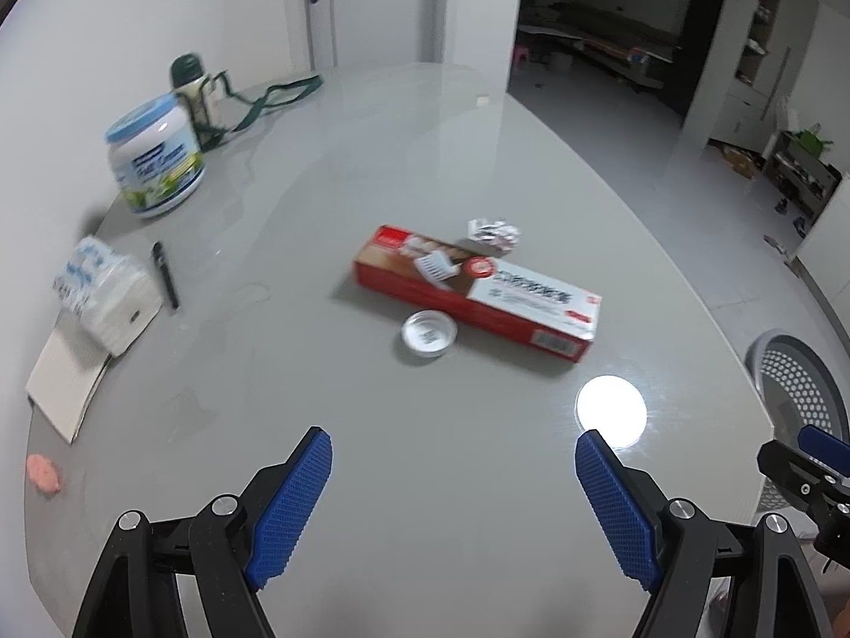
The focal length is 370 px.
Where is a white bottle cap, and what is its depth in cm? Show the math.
Position in the image: (429, 333)
Endpoints: (407, 318), (449, 347)
Apparent size = sqrt((449 - 407)^2 + (347 - 318)^2) = 51 px
Physical size ≈ 4.2 cm
Distance from the camera = focal length * physical size / apparent size = 370 * 4.2 / 51 = 30.5 cm
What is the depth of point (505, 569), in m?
0.21
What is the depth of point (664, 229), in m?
1.66
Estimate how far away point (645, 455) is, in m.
0.26
